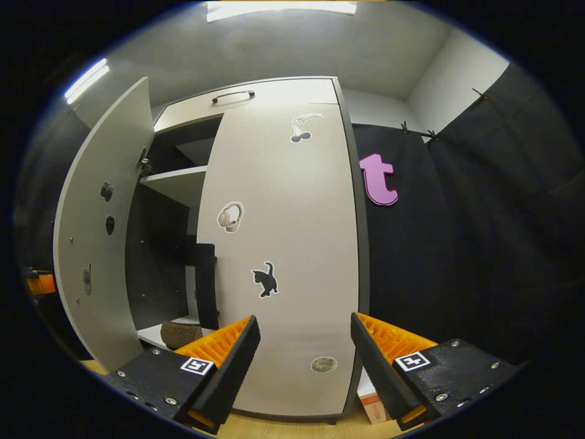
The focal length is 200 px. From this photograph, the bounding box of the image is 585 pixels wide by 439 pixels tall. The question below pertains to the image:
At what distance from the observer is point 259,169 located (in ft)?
1.083

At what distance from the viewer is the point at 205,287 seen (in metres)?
0.252

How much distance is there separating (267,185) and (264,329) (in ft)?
0.884

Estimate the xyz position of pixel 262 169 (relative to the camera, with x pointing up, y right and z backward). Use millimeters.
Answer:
(99, -53, -329)

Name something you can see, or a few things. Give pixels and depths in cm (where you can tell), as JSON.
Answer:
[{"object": "dark shoe", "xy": [181, 335]}, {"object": "shoe cabinet", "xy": [251, 97], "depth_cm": 40.4}]

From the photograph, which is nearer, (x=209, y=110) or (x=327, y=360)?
(x=327, y=360)

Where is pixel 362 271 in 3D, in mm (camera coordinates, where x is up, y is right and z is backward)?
(-89, 106, -269)

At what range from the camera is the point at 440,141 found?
761 millimetres

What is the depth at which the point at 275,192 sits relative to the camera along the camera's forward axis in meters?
0.315

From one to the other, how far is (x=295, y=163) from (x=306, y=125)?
10.8cm

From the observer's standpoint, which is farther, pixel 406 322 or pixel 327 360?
pixel 406 322

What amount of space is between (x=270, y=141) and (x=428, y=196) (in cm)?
79.3

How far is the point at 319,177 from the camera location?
31.4cm

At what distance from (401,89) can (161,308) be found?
2.809 metres

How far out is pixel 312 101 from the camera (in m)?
0.379

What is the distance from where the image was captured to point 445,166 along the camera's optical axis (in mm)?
741

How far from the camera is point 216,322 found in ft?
0.779

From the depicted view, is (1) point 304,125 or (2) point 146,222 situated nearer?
(1) point 304,125
